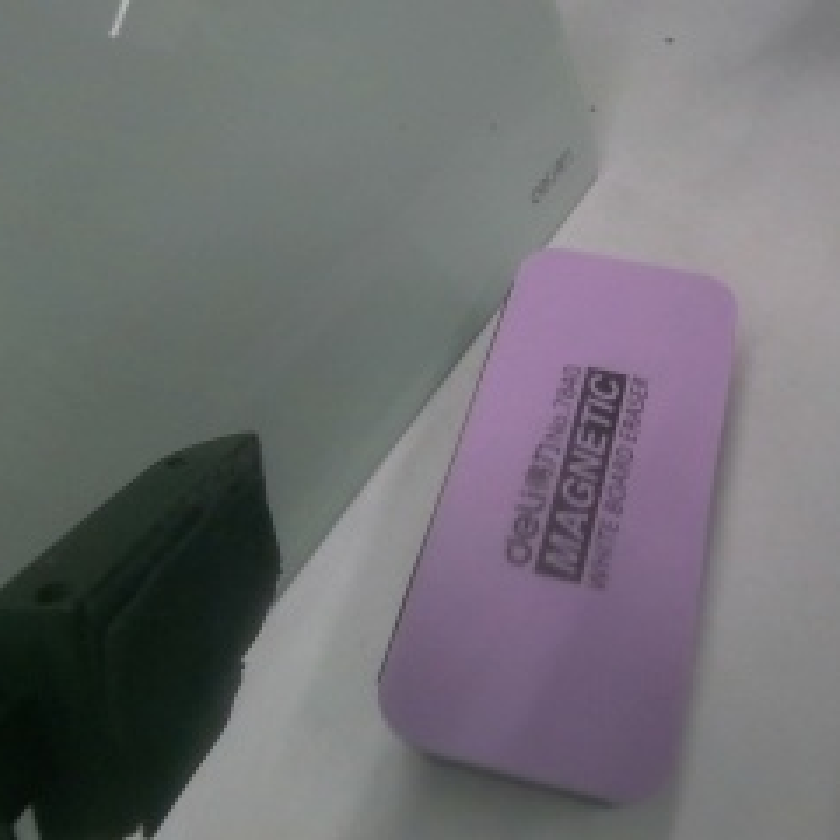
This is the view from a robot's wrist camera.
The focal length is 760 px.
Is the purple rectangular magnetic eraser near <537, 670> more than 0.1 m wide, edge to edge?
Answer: no
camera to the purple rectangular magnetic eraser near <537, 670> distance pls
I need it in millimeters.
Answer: Depth: 130 mm.
